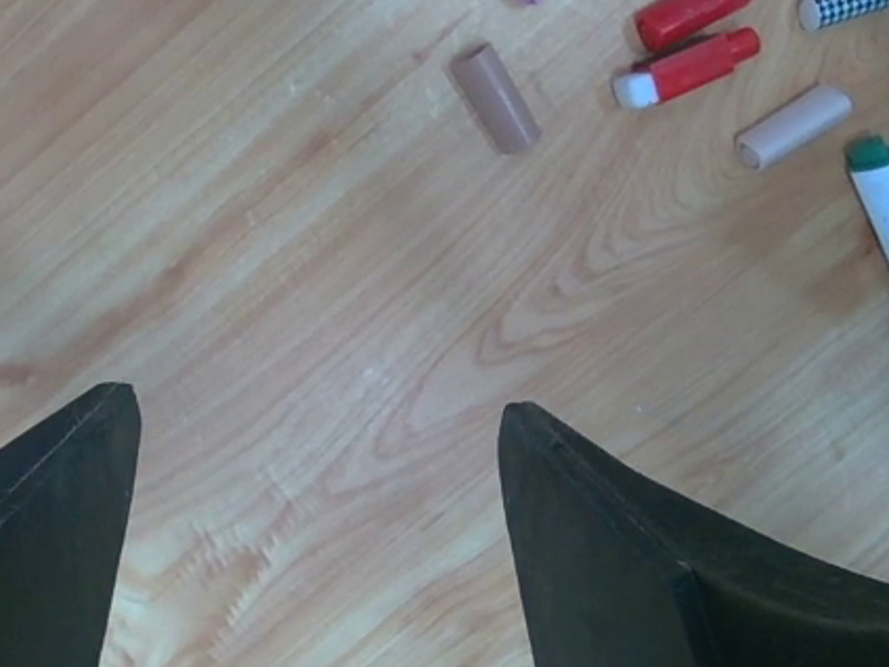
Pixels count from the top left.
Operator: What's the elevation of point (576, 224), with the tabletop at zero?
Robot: 0cm
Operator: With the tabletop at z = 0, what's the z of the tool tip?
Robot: 12cm
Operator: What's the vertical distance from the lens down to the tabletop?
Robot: 26cm
